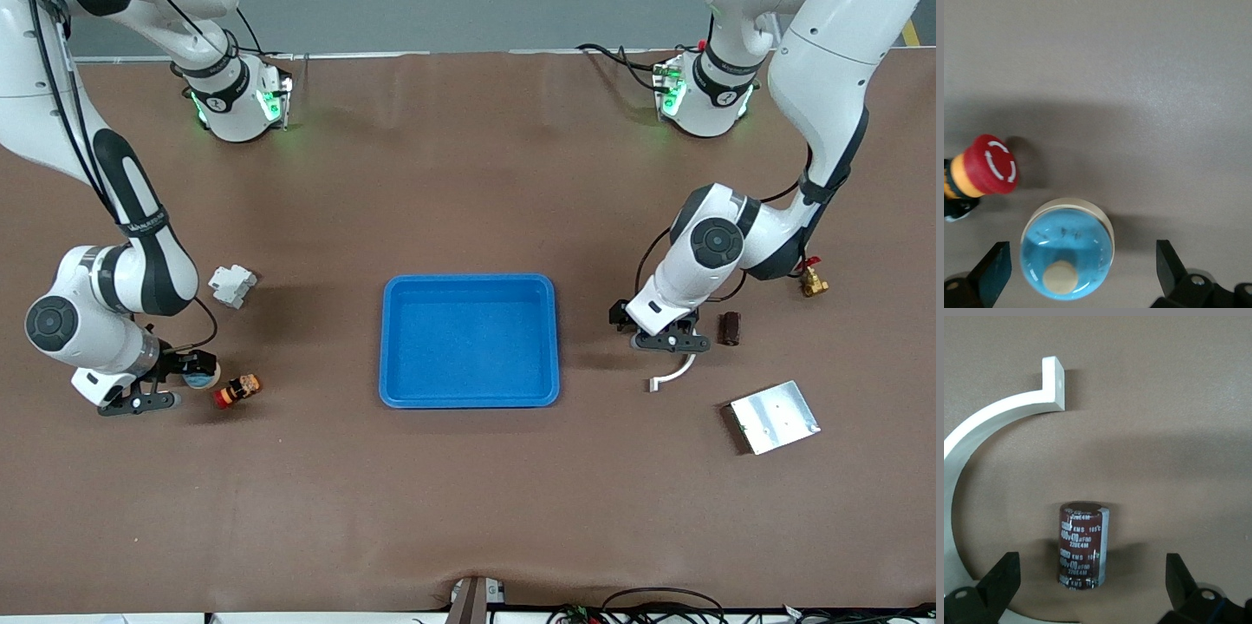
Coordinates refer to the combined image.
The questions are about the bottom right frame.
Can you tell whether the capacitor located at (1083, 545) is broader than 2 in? no
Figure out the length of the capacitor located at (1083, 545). approximately 2.0 in
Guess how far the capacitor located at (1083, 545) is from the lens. approximately 5.6 in
